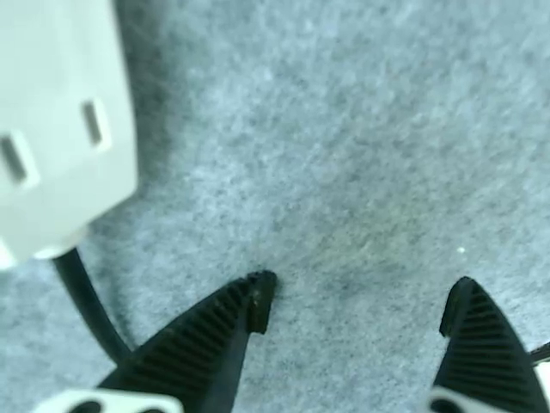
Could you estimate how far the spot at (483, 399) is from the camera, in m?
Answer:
0.075 m.
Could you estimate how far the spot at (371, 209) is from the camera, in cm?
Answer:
10.1 cm.
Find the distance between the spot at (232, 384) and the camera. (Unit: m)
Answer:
0.092 m.
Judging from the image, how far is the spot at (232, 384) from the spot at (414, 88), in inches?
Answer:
3.1 in.
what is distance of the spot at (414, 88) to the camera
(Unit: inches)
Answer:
3.3 in.
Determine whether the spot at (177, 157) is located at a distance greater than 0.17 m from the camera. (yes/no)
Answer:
No.
